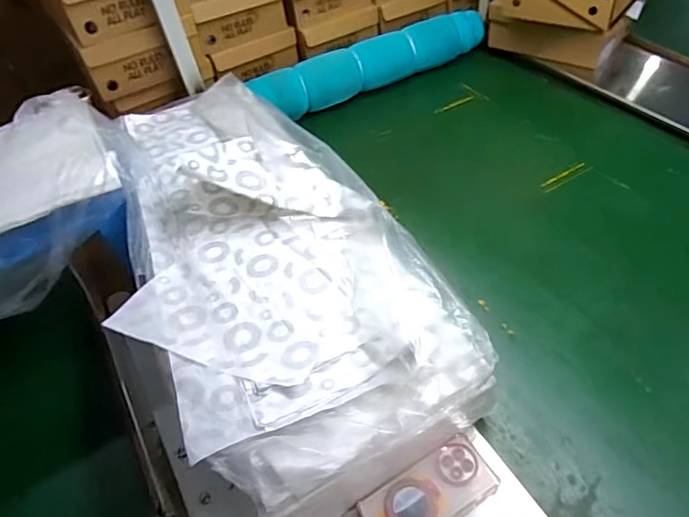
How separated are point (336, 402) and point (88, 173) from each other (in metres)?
0.550

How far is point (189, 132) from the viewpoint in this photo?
3.407 ft

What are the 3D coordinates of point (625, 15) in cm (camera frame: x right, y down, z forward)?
(71.8, -62.0, 122.5)

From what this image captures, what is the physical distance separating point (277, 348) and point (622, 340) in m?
0.542

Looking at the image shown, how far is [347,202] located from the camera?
0.789m

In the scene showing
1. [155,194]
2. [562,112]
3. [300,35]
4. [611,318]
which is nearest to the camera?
[611,318]

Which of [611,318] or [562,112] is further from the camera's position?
[562,112]

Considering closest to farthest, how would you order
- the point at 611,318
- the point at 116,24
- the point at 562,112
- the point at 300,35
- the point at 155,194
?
the point at 611,318
the point at 155,194
the point at 116,24
the point at 562,112
the point at 300,35

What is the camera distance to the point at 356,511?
57.6 cm

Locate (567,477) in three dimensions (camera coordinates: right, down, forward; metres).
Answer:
(0.283, 0.279, 0.603)

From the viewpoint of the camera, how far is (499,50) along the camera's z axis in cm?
139.9

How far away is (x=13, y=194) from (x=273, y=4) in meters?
0.763

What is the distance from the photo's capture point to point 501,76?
52.95 inches

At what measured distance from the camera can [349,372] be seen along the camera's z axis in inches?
23.02

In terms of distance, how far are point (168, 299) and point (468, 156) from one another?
869 mm

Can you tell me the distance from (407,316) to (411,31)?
105.2cm

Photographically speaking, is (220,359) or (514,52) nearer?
(220,359)

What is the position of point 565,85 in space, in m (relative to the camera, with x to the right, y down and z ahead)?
(0.568, -0.444, 1.238)

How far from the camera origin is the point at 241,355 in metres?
0.620

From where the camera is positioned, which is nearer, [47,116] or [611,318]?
[611,318]

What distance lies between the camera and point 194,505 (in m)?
0.676

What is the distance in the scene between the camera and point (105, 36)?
3.490ft

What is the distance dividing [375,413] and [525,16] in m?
1.134
